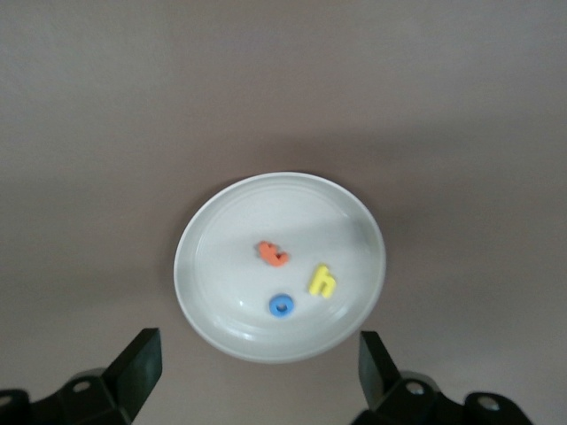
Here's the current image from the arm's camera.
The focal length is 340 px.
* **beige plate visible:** Y.
